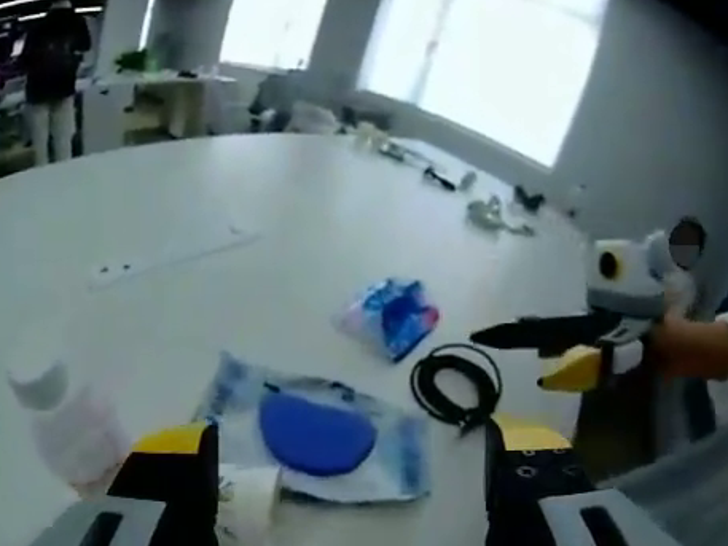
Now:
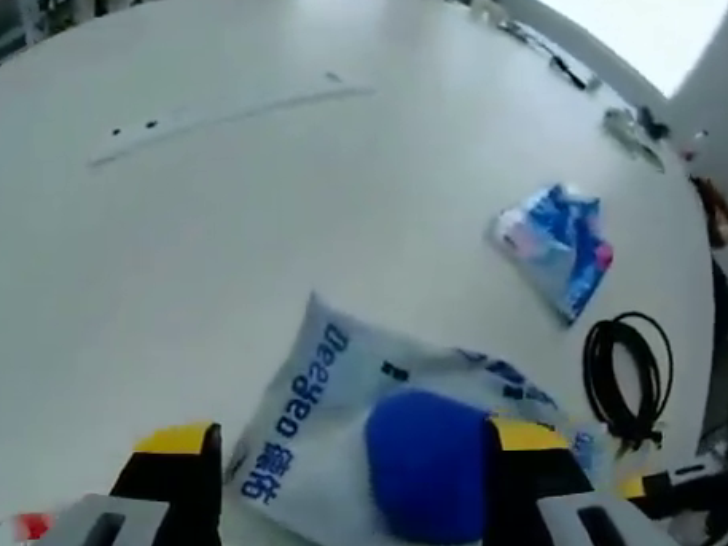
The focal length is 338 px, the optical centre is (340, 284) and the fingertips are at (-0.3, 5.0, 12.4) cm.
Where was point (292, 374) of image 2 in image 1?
[210, 397]
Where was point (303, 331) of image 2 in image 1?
[218, 373]
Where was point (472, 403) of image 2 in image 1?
[321, 402]
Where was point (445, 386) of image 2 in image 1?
[304, 394]
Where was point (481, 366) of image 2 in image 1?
[325, 385]
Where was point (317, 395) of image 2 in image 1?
[225, 402]
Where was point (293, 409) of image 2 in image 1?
[214, 412]
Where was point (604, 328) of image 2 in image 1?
[429, 360]
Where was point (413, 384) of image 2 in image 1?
[283, 393]
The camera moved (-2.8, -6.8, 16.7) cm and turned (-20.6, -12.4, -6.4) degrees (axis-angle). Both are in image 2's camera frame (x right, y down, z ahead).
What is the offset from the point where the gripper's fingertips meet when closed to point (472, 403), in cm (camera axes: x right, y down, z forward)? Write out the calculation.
Match in image 1: (321, 402)
Lens distortion: significant, but it mostly cancels in the depth
With the camera's turn undone = (321, 402) rotated by (20.6, 12.4, 6.4) degrees = (388, 278)
Parallax in y = 278 − 403 = -125 px
Pixels from centre = 278 − 284 = -6 px
Depth = (focal length × move down − pixels from centre × move ahead) ÷ parallax = (338 × (-6.8) − (-6) × 16.7) ÷ (-125) = (-2298.4 − (-100.2)) ÷ (-125) = -2198.2 ÷ (-125) = 17.6 cm
Right of the camera ≈ 7.6 cm
Down from the camera ≈ 6.9 cm
From the fingertips = (right, down, depth) − fingertips = (7.6, 6.9, 17.6) − (-0.3, 5.0, 12.4) = (7.9, 1.9, 5.2) cm
Between the fingers? no
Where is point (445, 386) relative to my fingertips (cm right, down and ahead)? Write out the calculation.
Match in image 1: (304, 394)
Lens distortion: small
With the camera's turn undone = (304, 394) rotated by (20.6, 12.4, 6.4) degrees = (373, 268)
Parallax in y = 268 − 386 = -118 px
Pixels from centre = 268 − 284 = -16 px
Depth = (focal length × move down − pixels from centre × move ahead) ÷ parallax = (338 × (-6.8) − (-16) × 16.7) ÷ (-118) = (-2298.4 − (-267.2)) ÷ (-118) = -2031.2 ÷ (-118) = 17.2 cm
Right of the camera ≈ 5.7 cm
Down from the camera ≈ 5.5 cm
From the fingertips = (right, down, depth) − fingertips = (5.7, 5.5, 17.2) − (-0.3, 5.0, 12.4) = (6.0, 0.5, 4.8) cm
Between the fingers? no
